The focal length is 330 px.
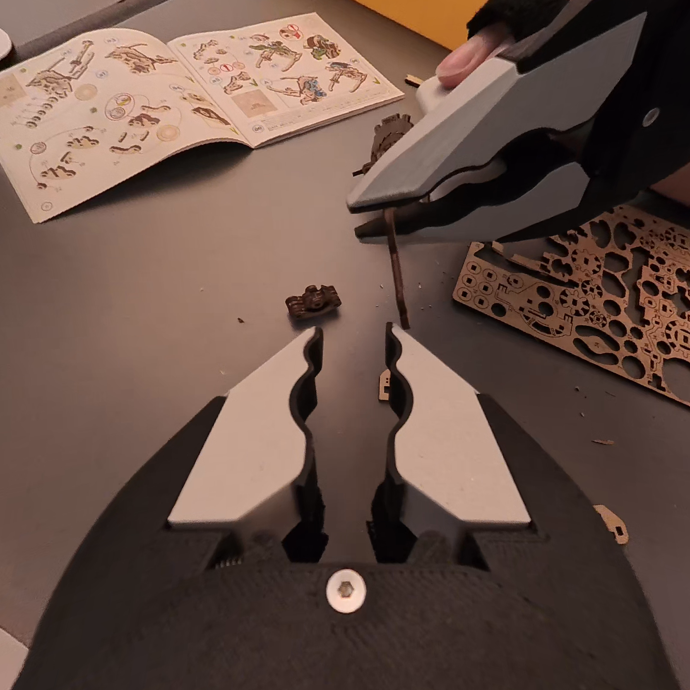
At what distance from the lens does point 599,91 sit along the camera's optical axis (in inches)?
4.51

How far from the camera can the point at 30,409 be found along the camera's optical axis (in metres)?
0.168

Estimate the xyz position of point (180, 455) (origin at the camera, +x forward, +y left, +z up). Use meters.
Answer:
(0.077, 0.038, -0.026)

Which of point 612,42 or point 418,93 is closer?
point 612,42

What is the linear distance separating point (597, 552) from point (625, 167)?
0.157 m

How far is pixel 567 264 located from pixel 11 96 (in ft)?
1.353

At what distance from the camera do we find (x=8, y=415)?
0.166 meters

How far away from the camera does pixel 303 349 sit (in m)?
0.116

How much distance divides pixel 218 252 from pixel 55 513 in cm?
15.9

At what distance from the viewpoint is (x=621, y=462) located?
18.7 cm

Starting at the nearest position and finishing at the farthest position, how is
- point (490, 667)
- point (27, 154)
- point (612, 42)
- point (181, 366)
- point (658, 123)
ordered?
point (490, 667)
point (612, 42)
point (658, 123)
point (181, 366)
point (27, 154)

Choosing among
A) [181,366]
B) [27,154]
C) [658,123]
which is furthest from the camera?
[27,154]

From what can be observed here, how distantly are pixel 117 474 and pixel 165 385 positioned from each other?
0.046 metres

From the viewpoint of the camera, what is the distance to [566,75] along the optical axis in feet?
0.353

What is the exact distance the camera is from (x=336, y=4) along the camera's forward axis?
36.5cm

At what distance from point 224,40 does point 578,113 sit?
0.328 m

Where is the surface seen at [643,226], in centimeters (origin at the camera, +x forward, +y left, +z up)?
(27.0, -24.6, 9.6)

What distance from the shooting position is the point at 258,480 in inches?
2.78

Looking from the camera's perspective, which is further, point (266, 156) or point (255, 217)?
point (266, 156)

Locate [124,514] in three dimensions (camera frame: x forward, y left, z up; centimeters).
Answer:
(6.5, 4.3, -3.3)

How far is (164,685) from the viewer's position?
1.60 inches

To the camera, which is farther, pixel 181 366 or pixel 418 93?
pixel 181 366

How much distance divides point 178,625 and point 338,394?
0.471ft
